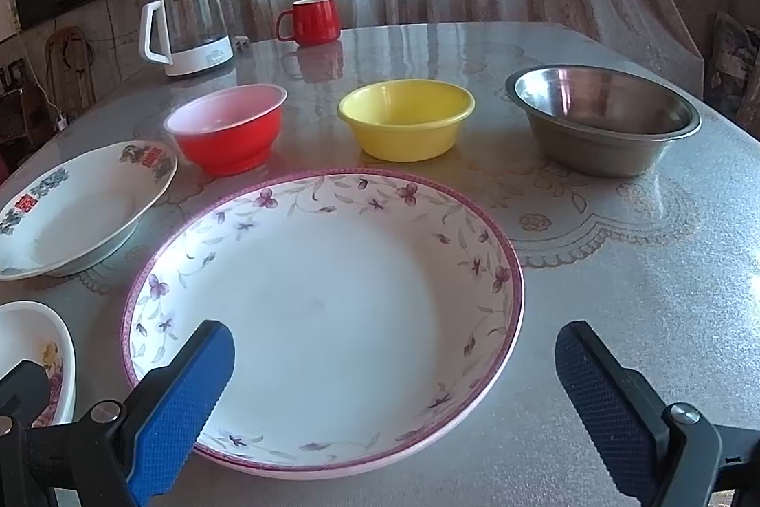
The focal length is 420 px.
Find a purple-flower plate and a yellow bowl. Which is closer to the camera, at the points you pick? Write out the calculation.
Purple-flower plate: at (326, 313), depth ≈ 21.1 cm
Yellow bowl: at (405, 127), depth ≈ 31.2 cm
Compare the depths: 21.1 < 31.2
Closer: purple-flower plate
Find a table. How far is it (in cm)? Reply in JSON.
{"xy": [710, 305], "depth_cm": 19.1}
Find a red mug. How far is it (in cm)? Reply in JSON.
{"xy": [312, 20], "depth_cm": 72.0}
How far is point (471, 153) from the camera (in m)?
0.35
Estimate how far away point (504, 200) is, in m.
0.29
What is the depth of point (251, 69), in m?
0.65
